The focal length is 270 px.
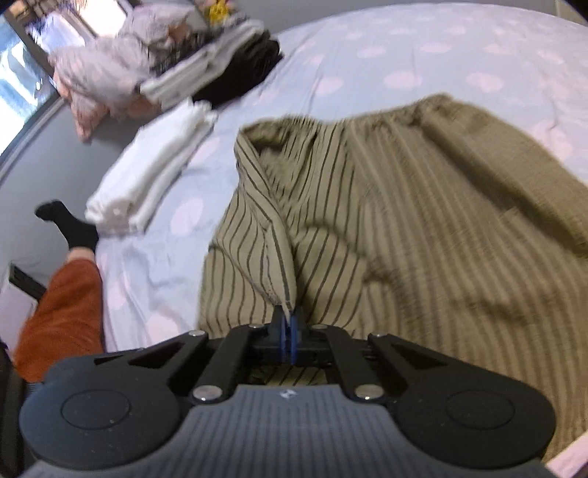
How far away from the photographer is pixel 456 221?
206 mm

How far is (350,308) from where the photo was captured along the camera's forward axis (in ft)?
0.705

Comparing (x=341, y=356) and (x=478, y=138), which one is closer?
(x=341, y=356)

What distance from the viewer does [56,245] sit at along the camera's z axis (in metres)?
1.042

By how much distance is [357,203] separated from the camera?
254 mm

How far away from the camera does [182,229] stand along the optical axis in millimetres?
396

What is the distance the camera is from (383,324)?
7.47 inches

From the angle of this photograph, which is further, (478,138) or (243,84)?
(243,84)

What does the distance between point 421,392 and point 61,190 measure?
1.586 m

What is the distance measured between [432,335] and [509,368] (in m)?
0.068

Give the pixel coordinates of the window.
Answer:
(22, 70)

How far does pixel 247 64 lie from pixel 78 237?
577mm

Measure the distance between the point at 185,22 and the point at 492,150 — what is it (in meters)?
1.882

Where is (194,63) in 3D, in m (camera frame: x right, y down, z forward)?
(-0.217, -0.418, 0.499)

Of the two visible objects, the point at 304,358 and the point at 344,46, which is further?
the point at 344,46

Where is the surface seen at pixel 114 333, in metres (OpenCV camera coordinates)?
(-0.265, 0.129, 0.342)

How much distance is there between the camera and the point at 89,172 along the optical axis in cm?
115.7

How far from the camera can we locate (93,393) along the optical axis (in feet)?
0.151
